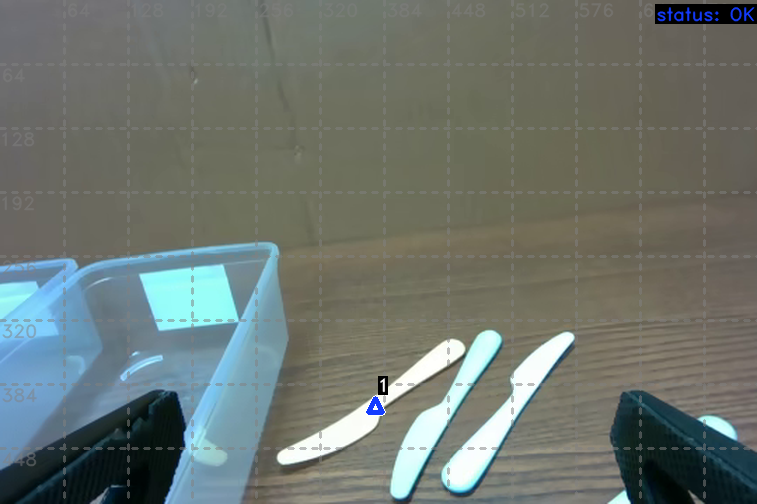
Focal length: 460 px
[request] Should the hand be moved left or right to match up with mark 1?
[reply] left
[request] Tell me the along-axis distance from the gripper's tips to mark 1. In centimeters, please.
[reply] approximately 19.6 centimeters
